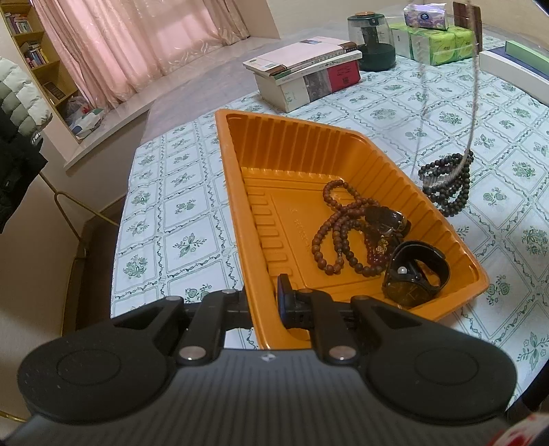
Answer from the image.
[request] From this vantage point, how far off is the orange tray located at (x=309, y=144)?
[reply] ~311 millimetres
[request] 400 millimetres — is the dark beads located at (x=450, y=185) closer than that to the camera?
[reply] yes
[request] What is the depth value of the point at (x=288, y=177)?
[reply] ~309 millimetres
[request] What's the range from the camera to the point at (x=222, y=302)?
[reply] ~92 millimetres
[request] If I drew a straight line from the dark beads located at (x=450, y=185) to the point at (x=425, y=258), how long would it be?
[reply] ~135 millimetres
